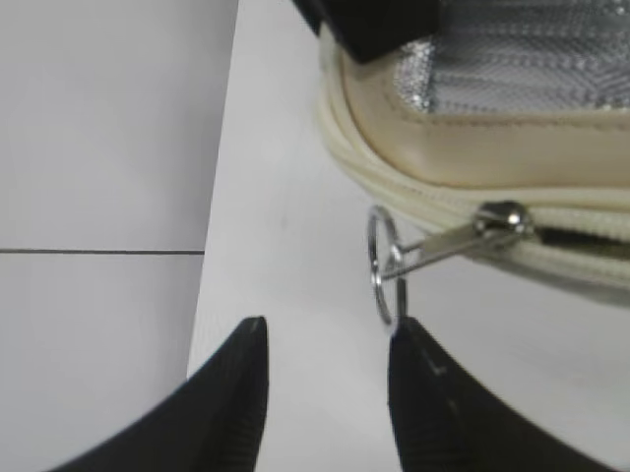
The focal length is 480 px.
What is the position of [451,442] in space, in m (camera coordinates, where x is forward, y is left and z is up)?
(0.070, -0.019, -0.032)

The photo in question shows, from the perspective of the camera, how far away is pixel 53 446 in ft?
1.240

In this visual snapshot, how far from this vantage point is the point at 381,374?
0.272m

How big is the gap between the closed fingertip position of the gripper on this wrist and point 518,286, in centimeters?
13.5

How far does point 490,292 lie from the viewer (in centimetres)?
23.0

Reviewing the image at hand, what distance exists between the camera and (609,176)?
7.9 centimetres

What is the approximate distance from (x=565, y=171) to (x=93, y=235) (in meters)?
0.368

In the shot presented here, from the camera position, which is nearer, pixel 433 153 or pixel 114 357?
pixel 433 153

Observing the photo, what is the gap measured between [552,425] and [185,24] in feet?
1.277

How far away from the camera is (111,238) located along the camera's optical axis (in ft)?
1.284

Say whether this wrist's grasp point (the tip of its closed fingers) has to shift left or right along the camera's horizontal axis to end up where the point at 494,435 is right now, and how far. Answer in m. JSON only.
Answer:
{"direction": "right", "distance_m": 0.023}

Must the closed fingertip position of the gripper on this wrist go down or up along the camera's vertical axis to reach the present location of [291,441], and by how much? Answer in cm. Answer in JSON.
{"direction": "down", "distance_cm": 11.0}

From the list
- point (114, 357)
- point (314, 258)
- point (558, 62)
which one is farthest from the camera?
point (114, 357)

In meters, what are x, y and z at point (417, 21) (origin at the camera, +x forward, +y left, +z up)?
(0.102, -0.022, 0.042)

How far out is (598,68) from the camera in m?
0.081

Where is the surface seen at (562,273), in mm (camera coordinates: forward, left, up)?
(84, -42, -9)

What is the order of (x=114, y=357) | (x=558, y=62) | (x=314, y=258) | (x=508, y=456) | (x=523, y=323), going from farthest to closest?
(x=114, y=357)
(x=314, y=258)
(x=523, y=323)
(x=558, y=62)
(x=508, y=456)

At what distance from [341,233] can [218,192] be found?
0.146 meters

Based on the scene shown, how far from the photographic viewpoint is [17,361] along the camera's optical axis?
1.163ft

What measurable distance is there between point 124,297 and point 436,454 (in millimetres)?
373

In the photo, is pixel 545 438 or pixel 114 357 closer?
pixel 545 438

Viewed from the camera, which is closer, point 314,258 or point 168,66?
point 314,258

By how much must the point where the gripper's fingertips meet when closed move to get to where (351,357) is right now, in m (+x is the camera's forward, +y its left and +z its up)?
(0.168, -0.019, -0.046)

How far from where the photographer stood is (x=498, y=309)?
22.7 cm

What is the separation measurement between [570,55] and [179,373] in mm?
433

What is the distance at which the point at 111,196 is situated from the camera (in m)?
0.387

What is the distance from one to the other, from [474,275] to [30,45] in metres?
0.328
